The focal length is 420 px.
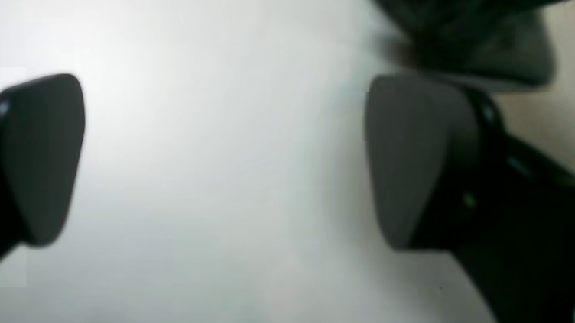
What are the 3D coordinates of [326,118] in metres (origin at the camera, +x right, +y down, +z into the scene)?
(0.021, -0.025, 0.243)

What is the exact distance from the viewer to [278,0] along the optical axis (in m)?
0.265

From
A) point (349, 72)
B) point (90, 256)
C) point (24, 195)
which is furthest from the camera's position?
point (349, 72)

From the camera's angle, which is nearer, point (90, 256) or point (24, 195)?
point (24, 195)

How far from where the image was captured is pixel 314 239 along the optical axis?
8.52 inches

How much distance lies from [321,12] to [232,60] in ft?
0.243

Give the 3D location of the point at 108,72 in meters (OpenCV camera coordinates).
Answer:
(-0.098, -0.048, 0.213)

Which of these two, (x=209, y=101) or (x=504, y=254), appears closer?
(x=504, y=254)

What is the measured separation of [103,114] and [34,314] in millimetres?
98

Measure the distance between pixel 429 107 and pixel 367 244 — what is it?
0.522 feet

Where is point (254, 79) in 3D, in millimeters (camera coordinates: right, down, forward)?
(-20, -48, 238)

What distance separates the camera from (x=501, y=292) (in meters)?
0.075

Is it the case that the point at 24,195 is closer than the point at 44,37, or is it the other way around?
the point at 24,195

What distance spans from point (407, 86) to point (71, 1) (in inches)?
8.55

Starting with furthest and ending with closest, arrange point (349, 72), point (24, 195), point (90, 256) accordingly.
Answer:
point (349, 72) → point (90, 256) → point (24, 195)

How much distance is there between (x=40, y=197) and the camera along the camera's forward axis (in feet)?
0.249

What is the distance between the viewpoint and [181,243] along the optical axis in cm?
19.6

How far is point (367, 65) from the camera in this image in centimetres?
26.5

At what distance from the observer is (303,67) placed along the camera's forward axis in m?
0.251

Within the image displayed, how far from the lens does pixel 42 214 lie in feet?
0.252

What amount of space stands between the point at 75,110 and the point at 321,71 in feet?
0.603

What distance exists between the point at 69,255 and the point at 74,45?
11.4cm

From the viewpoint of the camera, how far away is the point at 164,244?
0.635 ft
